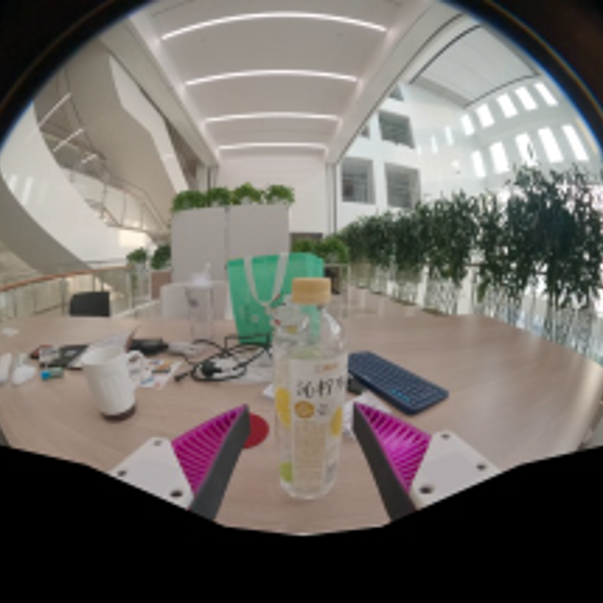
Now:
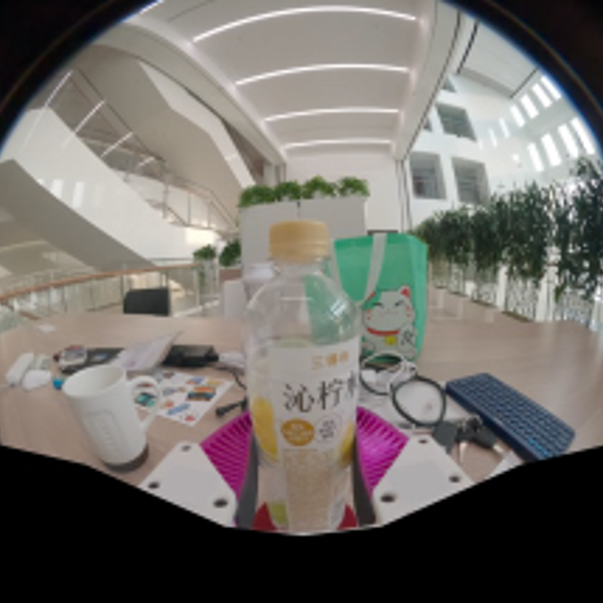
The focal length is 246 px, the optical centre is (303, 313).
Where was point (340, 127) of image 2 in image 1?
[277, 131]
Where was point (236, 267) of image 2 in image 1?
[166, 270]
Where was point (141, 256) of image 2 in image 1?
[79, 259]
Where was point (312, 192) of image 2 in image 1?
[241, 198]
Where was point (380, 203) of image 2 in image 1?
[306, 206]
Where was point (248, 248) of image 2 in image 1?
[177, 252]
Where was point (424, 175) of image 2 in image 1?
[355, 179]
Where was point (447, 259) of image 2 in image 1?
[368, 261]
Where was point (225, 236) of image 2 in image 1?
[155, 239]
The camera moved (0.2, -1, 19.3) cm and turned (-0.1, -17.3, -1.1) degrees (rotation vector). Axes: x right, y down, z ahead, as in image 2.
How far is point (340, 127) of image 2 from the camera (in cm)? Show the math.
Match in image 1: (277, 131)
Lens distortion: too large to triangulate
Estimated depth ≈ 599.1 cm
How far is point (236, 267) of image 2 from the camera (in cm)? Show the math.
Match in image 1: (166, 270)
Lens distortion: too large to triangulate
Estimated depth ≈ 328.5 cm
